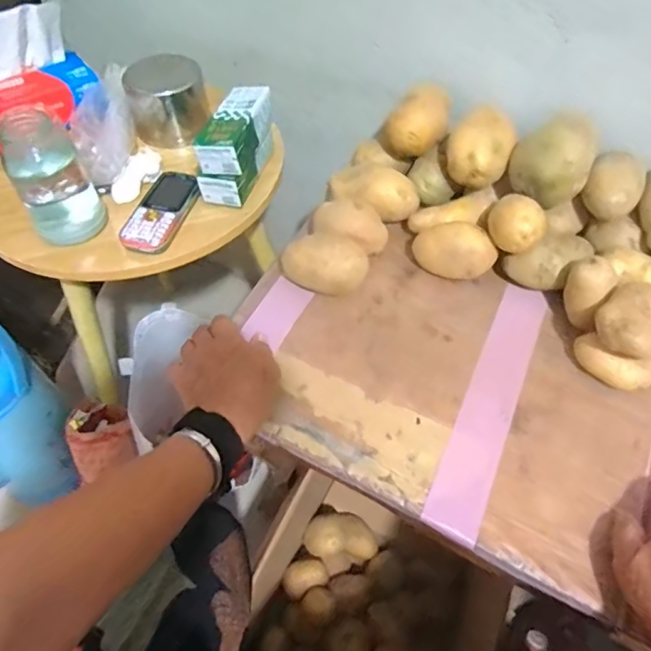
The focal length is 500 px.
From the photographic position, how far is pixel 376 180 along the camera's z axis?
1.831 ft

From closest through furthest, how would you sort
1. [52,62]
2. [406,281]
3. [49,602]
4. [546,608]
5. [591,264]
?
1. [49,602]
2. [591,264]
3. [406,281]
4. [52,62]
5. [546,608]

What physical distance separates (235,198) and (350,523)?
56.8cm

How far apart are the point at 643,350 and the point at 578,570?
0.627 ft

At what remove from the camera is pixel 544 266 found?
52.1 centimetres

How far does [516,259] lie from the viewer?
533 mm

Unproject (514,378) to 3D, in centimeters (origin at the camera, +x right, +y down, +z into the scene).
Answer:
(18.3, 5.1, 48.8)

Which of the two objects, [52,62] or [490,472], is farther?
[52,62]

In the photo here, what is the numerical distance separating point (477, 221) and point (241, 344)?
28.9 centimetres

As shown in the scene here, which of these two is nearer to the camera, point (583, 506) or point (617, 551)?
point (617, 551)

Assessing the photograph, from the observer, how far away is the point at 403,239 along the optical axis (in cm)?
59.0

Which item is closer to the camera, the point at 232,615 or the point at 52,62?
the point at 232,615

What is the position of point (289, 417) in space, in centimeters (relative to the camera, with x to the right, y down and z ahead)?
(-3.3, 8.4, 46.0)

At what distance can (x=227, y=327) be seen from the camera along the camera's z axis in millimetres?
476

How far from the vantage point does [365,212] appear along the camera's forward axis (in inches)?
21.40

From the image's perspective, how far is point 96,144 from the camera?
59.0cm

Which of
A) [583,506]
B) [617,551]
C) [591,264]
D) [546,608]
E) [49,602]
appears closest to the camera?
[49,602]

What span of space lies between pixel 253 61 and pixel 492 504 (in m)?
0.666

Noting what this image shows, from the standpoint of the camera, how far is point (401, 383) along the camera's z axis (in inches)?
19.14

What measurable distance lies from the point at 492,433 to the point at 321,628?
0.425 meters

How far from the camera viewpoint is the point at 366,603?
71.7cm

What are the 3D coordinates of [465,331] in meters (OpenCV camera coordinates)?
(0.146, 0.006, 0.522)

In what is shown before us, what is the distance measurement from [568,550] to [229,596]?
32.5cm
